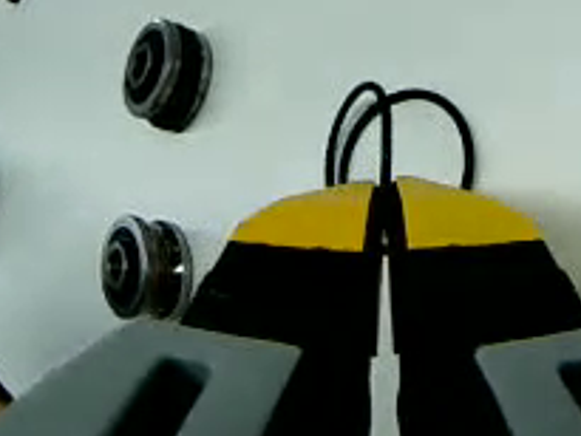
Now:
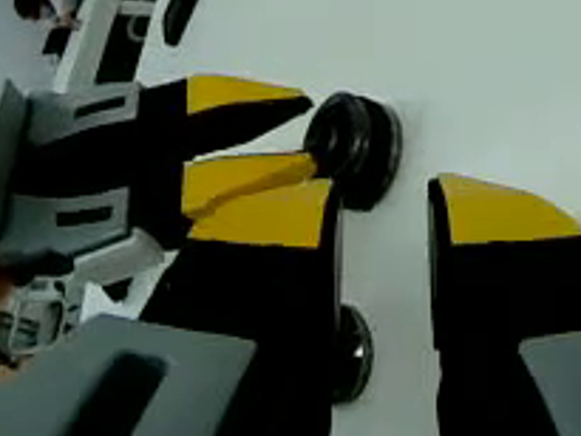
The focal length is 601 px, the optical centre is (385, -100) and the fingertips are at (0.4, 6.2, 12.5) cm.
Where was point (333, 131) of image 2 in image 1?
[148, 58]
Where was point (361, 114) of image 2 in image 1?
[173, 38]
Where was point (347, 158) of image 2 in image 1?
[158, 82]
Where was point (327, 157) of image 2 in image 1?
[141, 85]
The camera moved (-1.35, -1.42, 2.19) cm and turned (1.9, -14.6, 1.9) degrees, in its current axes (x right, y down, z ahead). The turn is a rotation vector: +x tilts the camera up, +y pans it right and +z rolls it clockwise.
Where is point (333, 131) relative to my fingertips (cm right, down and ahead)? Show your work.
Same point in image 1: (148, 58)
Lens distortion: large, but it has little effect on this depth
Without the rotation = (148, 58) rotated by (-1.9, 14.6, -1.9) degrees = (316, 74)
Disparity in y = 74 − 131 = -57 px
Pixels from centre = 74 − (-100) = 174 px
Depth = (focal length × move down − pixels from centre × move ahead) ÷ disparity = (601 × (-1.42) − 174 × 2.19) ÷ (-57) = (-853.42 − 381.06) ÷ (-57) = -1234.48 ÷ (-57) = 21.7 cm
Right of the camera ≈ -2.0 cm
Down from the camera ≈ 8.8 cm
Offset = (right, down, depth) − fingertips = (-2.0, 8.8, 21.7) − (0.4, 6.2, 12.5) = (-2.4, 2.6, 9.2) cm
If I closed now, would that point be between the fingertips? no
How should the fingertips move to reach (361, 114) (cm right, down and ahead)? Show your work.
Same point in image 1: (173, 38)
Lens distortion: large, but it has little effect on this depth
Without the rotation = (173, 38) rotated by (-1.9, 14.6, -1.9) degrees = (338, 56)
Disparity in y = 56 − 114 = -58 px
Pixels from centre = 56 − (-100) = 156 px
Depth = (focal length × move down − pixels from centre × move ahead) ÷ disparity = (601 × (-1.42) − 156 × 2.19) ÷ (-58) = (-853.42 − 341.64) ÷ (-58) = -1195.06 ÷ (-58) = 20.6 cm
Right of the camera ≈ -0.9 cm
Down from the camera ≈ 7.7 cm
Offset = (right, down, depth) − fingertips = (-0.9, 7.7, 20.6) − (0.4, 6.2, 12.5) = (-1.3, 1.5, 8.1) cm
If I closed now, would that point be between the fingertips? no
